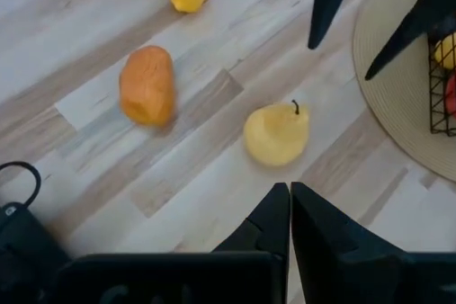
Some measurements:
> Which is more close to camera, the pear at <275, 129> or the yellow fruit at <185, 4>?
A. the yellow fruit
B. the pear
B. the pear
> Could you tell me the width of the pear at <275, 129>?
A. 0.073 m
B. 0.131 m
A. 0.073 m
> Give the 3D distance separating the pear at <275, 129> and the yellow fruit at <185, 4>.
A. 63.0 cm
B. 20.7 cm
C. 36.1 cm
B. 20.7 cm
